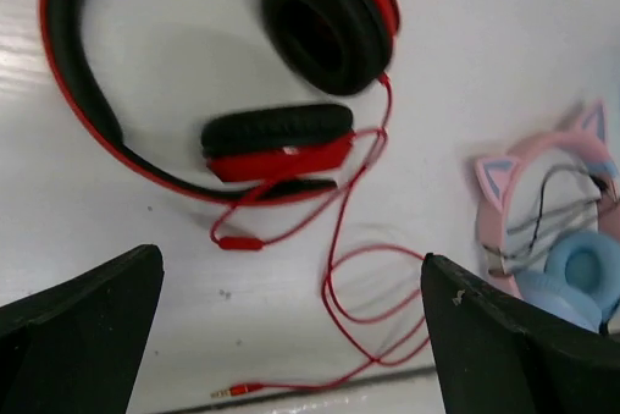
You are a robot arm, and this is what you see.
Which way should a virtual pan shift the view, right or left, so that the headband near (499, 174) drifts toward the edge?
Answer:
left
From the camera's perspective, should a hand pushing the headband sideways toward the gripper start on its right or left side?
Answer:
right
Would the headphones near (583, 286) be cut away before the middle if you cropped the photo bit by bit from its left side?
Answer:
no
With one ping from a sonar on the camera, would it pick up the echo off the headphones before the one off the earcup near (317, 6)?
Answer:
no
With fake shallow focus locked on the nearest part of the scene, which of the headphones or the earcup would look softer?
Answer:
the headphones
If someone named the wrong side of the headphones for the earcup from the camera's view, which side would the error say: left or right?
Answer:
right
